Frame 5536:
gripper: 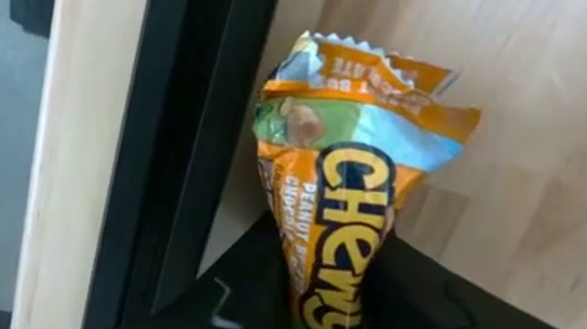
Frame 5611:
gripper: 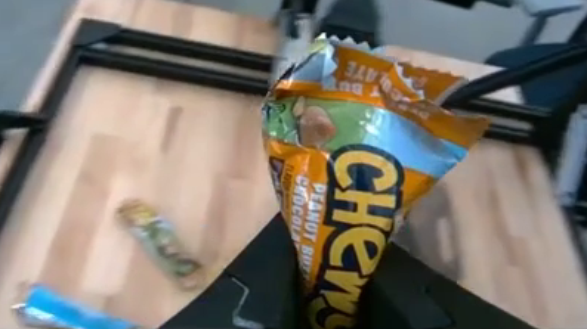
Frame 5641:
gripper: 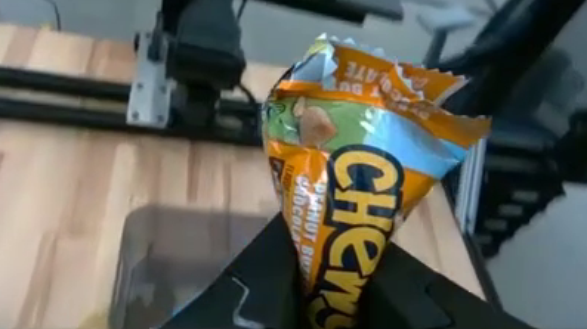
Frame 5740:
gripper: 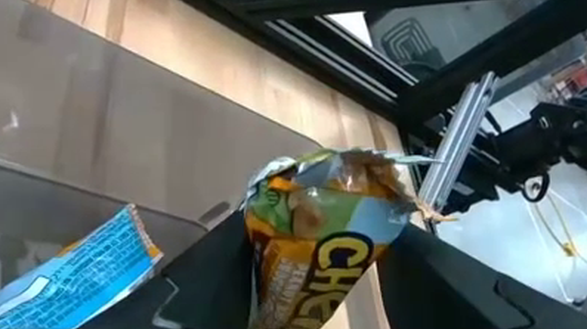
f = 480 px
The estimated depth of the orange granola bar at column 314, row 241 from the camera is 3.1 inches.
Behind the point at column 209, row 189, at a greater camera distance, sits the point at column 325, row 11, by 3.6 inches.
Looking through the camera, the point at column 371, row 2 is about 14.3 inches away.
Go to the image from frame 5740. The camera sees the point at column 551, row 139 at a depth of 24.1 inches.
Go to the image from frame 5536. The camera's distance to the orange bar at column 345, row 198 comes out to 3.0 inches.
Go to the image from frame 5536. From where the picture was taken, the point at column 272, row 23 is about 3.3 inches away.
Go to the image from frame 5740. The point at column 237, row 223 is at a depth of 3.8 inches.
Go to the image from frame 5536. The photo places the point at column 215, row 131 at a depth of 3.4 inches.
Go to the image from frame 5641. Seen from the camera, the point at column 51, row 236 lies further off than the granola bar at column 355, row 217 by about 15.7 inches.
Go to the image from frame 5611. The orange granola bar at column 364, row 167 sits 3.1 inches from the camera.
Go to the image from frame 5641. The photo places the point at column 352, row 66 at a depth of 3.4 inches.
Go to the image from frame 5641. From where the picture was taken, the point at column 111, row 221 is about 20.1 inches away.
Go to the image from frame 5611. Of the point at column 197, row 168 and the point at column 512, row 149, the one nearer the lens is the point at column 197, row 168.
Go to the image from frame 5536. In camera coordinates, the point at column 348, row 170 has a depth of 2.9 inches.
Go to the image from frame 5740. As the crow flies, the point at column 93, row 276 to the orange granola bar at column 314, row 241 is 4.8 inches.
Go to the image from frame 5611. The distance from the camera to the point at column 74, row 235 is 20.7 inches.
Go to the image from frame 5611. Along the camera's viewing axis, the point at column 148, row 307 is 19.8 inches out.
